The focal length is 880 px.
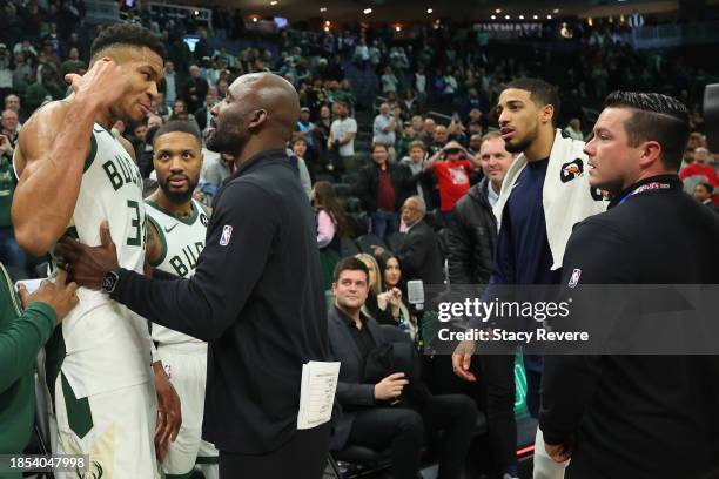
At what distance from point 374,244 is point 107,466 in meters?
6.78

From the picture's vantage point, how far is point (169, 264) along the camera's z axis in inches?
160

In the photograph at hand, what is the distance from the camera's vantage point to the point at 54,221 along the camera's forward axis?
2.61 m

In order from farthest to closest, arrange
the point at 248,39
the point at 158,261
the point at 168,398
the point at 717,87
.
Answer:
the point at 248,39 > the point at 158,261 > the point at 168,398 > the point at 717,87

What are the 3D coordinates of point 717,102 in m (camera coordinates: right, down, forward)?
(1.06, -0.40, 2.61)

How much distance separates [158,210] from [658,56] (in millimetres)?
27902

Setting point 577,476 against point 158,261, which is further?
point 158,261

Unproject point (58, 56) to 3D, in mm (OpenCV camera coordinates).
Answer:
(-4615, -2797, 13547)

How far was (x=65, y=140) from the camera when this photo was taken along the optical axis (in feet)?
8.73

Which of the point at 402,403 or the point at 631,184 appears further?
the point at 402,403

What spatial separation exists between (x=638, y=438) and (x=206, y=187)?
6611 millimetres

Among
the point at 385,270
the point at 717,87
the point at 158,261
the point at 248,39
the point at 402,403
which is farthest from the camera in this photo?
the point at 248,39

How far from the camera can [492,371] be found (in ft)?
15.6

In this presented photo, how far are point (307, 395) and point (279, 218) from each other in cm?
56

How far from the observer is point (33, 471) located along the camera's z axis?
300 cm

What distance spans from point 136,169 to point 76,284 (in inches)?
20.9

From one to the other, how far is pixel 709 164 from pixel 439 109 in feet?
32.5

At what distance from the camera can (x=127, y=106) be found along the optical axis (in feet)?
9.89

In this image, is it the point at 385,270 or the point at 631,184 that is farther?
the point at 385,270

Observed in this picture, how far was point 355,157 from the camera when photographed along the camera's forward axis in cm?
1367

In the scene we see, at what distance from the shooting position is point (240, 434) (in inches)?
107

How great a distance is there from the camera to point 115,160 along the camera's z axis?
295 cm

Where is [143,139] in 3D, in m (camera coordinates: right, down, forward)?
(-2.29, -1.07, 9.38)
